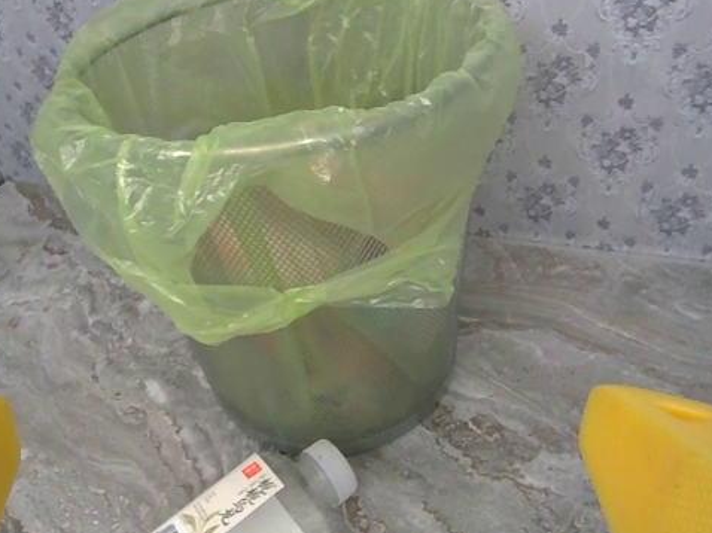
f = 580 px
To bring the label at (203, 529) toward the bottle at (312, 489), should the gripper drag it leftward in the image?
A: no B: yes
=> A
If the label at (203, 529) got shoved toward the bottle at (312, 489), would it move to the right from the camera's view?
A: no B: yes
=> B
